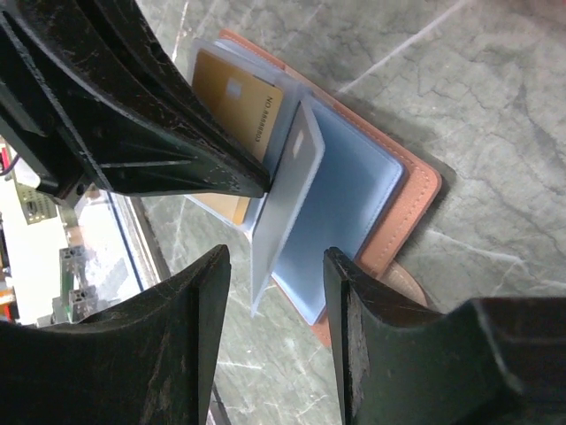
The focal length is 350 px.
The depth of the surface at (173,327) is 80 millimeters.
The surface at (160,179) is at a depth of 182 millimeters.
The distance between the lens and the surface at (105,280) is 609 millimeters.
Measured point to point, the surface at (160,179) and the surface at (173,327) are 118 millimeters apart.
The surface at (486,306) sits 34 millimeters from the camera.
The range from the camera to the surface at (122,248) is 456 millimeters.
Between the surface at (382,238) and the surface at (279,173), the one lying at greater depth is the surface at (279,173).
